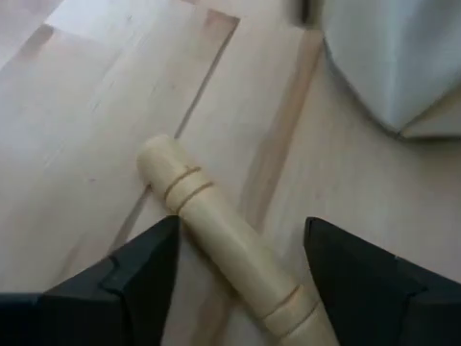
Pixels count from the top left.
Q: lateral offset of the wooden handle at 212,231 from the end effector's fingertips. I need it in centimeters. Tell me briefly. Close to 1.1 centimeters left.
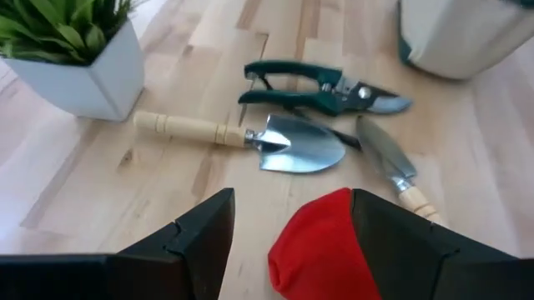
Q: lateral offset of the trowel at 275,143 from the end effector's fingertips. I need it in centimeters. Tell me briefly. Close to 0.5 centimeters left.
